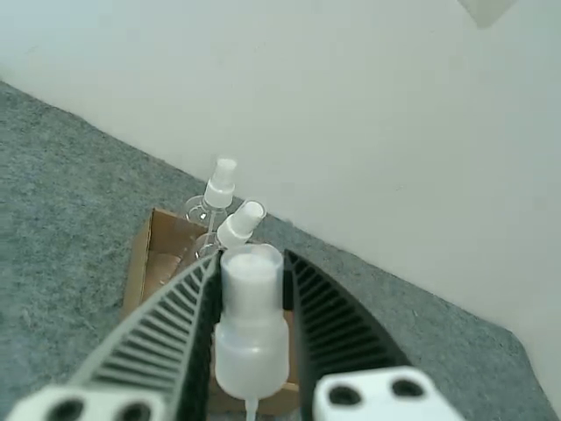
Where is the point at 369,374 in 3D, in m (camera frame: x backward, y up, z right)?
(-0.078, -0.032, 0.018)

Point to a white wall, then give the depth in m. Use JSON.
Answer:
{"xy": [394, 132], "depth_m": 0.545}

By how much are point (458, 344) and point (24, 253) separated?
69.5cm

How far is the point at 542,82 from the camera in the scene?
50.4 centimetres

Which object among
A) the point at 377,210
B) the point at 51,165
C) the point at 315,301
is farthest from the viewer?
the point at 377,210

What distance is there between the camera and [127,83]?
20.29 inches

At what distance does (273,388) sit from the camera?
13.8 cm

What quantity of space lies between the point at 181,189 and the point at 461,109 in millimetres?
408

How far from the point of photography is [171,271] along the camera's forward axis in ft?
1.468

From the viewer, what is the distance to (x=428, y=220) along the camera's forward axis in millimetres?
632

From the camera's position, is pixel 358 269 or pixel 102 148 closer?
pixel 102 148

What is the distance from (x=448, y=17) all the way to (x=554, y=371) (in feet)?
2.327

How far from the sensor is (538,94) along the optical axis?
0.512m

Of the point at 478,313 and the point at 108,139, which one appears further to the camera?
the point at 478,313

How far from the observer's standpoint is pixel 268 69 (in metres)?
0.500

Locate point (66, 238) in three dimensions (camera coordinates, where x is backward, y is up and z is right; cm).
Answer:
(-41.4, -2.6, -22.3)

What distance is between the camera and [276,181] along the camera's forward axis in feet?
1.937

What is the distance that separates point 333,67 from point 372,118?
8.8cm
